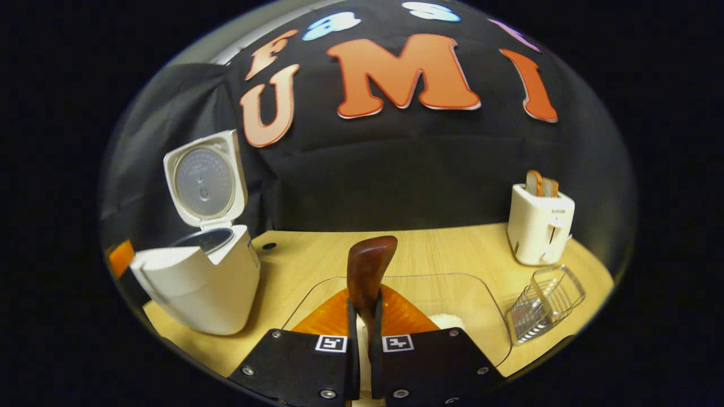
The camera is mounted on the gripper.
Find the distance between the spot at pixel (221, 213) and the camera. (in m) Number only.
0.332
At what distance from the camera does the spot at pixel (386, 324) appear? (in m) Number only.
0.081
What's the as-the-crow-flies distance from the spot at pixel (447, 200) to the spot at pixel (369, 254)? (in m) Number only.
0.421
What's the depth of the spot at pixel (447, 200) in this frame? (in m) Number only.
0.447
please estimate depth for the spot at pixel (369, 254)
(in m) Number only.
0.092
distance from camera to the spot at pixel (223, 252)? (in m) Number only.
0.196
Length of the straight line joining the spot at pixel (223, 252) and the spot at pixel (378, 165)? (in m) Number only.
0.394
